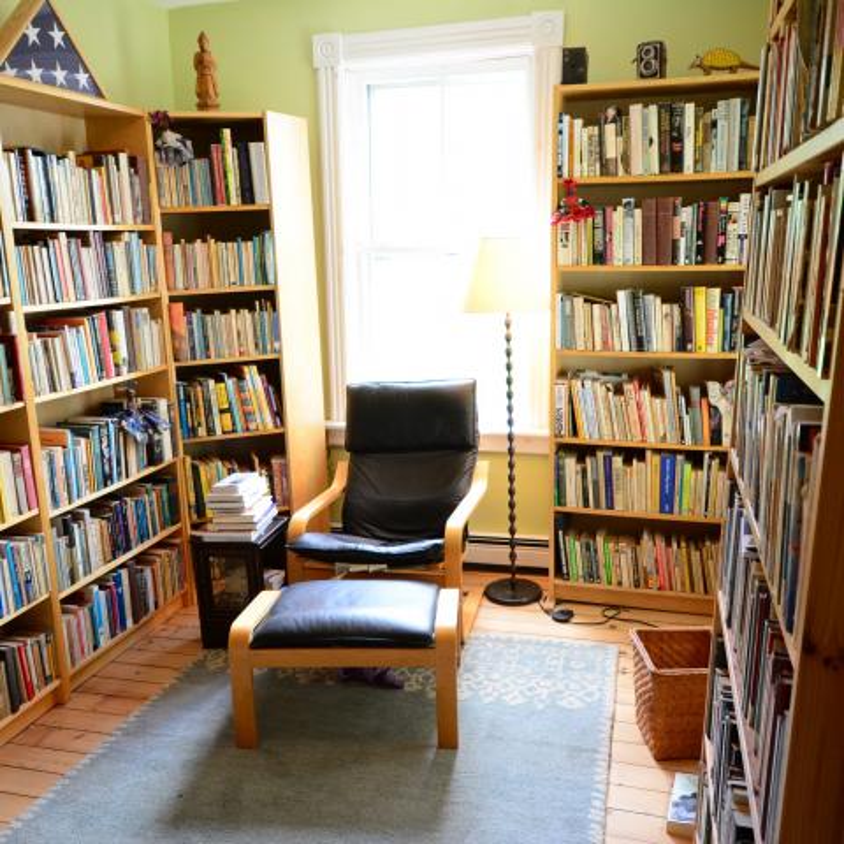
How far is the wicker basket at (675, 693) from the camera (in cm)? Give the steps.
Endpoints: (670, 627), (670, 761)
True size ~ 40.1 cm
Size in pixels = 761 - 627 = 134 px
Focal length ~ 790 px
Depth = focal length * true size / size in pixels = 790 * 40.1 / 134 = 236.4 cm
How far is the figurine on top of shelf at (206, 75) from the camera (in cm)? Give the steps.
Endpoints: (202, 31), (208, 111)
True size ~ 34.0 cm
Size in pixels = sqrt((208 - 202)**2 + (111 - 31)**2) = 80 px
Depth = focal length * true size / size in pixels = 790 * 34.0 / 80 = 335.8 cm
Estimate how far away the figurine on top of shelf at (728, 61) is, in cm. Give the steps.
Endpoints: (690, 67), (756, 64)
True size ~ 24.5 cm
Size in pixels = sqrt((756 - 690)**2 + (67 - 64)**2) = 66 px
Depth = focal length * true size / size in pixels = 790 * 24.5 / 66 = 293.3 cm
